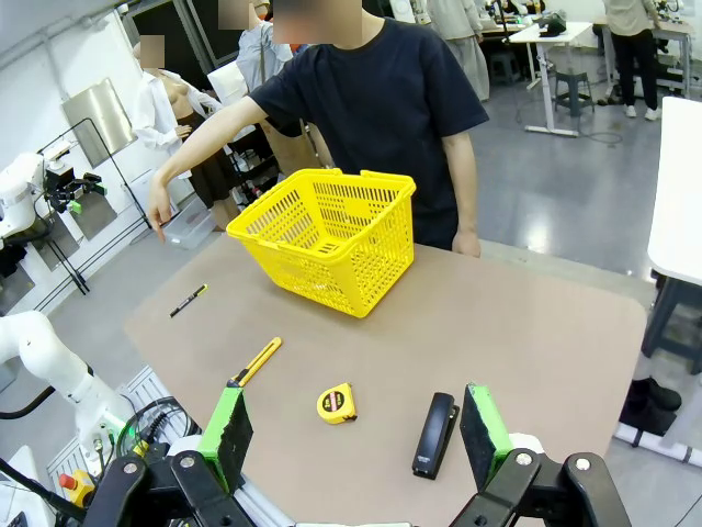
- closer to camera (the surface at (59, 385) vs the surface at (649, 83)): the surface at (59, 385)
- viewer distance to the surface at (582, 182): 7.9 ft
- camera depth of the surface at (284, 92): 2.9 ft
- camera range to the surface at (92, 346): 8.6 ft
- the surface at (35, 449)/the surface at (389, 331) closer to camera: the surface at (389, 331)
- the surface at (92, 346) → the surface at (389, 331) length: 9.4 ft
